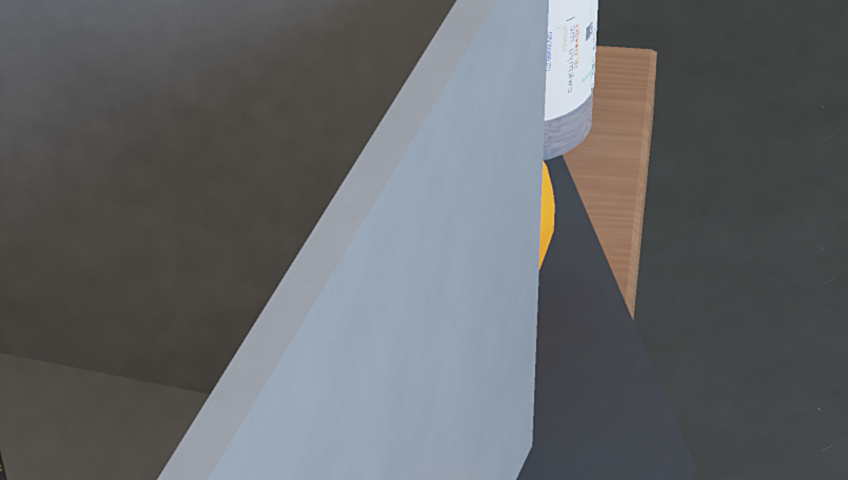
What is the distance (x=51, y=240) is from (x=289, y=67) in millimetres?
100

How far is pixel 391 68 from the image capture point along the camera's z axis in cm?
86.6

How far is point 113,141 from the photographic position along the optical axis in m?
0.906

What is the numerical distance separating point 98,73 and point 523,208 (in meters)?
0.124

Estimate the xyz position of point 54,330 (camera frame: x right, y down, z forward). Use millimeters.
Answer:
(-106, 26, 948)

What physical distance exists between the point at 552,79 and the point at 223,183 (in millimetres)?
173

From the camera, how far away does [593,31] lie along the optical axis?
1050 mm

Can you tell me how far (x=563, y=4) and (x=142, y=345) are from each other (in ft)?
0.603

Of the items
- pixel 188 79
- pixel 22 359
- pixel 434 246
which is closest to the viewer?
pixel 434 246

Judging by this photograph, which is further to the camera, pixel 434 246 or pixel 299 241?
pixel 299 241

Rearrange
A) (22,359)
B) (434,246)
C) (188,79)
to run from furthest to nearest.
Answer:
1. (22,359)
2. (188,79)
3. (434,246)

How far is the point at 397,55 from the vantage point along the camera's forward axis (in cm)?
86.3

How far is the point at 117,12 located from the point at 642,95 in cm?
26.1

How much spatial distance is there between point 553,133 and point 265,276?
0.169 metres

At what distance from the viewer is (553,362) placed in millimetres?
964

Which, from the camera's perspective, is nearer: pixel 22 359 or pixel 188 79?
pixel 188 79

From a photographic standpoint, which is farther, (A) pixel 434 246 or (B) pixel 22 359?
(B) pixel 22 359

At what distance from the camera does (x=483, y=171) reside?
32.03 inches

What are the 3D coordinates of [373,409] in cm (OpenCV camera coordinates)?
(-1.1, 3.9, 75.0)

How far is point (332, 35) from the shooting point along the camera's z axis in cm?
86.6

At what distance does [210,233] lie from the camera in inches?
35.93

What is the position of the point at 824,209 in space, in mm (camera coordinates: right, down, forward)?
(299, -23, 2464)

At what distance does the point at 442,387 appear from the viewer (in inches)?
31.96
